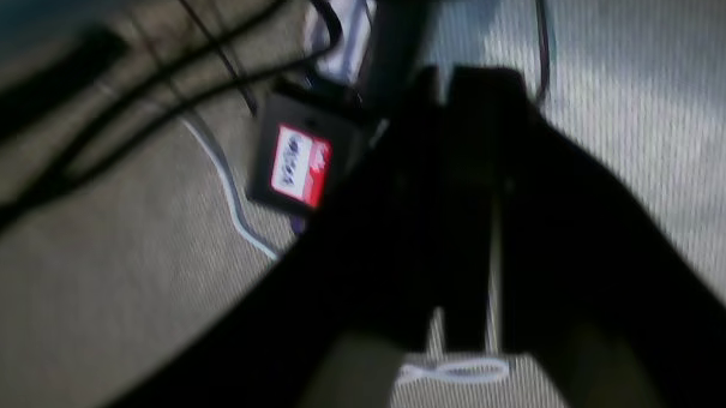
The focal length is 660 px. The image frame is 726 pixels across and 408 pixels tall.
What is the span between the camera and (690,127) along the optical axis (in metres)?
0.439

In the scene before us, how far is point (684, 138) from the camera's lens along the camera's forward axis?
44.3 centimetres

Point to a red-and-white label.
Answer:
[298, 168]

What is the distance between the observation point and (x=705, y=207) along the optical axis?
0.466m

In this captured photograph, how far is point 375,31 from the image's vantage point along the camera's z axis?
0.450 metres

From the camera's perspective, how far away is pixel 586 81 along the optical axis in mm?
446

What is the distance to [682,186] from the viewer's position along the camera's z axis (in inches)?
18.23

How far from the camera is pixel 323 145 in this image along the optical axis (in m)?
0.501

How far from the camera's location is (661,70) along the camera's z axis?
1.393ft
